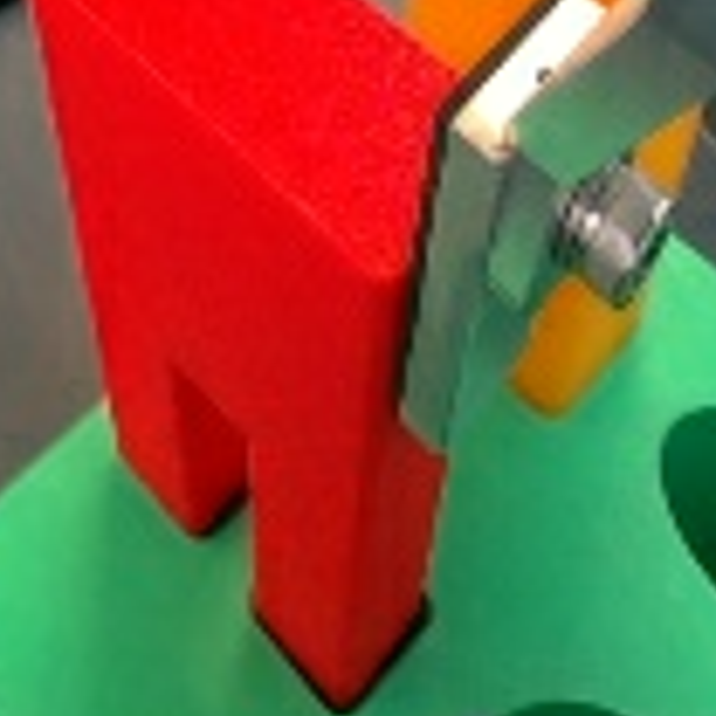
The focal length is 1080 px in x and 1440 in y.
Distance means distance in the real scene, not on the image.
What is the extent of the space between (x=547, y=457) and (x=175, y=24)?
0.119 metres

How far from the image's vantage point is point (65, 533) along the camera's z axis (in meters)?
0.212

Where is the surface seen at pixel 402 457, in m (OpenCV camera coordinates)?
(0.006, 0.011, 0.162)

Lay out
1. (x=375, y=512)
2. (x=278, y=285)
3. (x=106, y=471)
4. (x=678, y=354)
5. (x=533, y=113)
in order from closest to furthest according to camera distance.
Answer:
(x=533, y=113) < (x=278, y=285) < (x=375, y=512) < (x=106, y=471) < (x=678, y=354)

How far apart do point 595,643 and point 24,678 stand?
4.24 inches

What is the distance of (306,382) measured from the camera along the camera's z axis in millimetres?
150

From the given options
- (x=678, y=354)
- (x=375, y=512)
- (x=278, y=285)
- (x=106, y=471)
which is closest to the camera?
(x=278, y=285)

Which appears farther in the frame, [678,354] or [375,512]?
[678,354]

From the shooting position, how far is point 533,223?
0.115m

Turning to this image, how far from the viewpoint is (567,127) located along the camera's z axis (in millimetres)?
110

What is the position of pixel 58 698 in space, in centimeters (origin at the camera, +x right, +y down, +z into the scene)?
(-5.6, 4.8, 19.4)

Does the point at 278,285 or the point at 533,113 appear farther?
the point at 278,285

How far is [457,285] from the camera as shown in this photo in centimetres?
12.5

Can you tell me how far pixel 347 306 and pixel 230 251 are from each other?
0.022 metres

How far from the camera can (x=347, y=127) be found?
135 millimetres

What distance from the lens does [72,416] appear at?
11.29 inches

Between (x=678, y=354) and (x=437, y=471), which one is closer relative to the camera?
(x=437, y=471)

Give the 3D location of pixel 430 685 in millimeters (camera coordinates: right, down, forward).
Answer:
(13, 46, 202)

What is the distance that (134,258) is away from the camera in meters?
0.172

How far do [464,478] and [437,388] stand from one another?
89 mm

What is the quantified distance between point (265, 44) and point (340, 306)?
0.094 feet

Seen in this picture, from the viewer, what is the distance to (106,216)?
172 millimetres

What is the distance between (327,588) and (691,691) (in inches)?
2.83
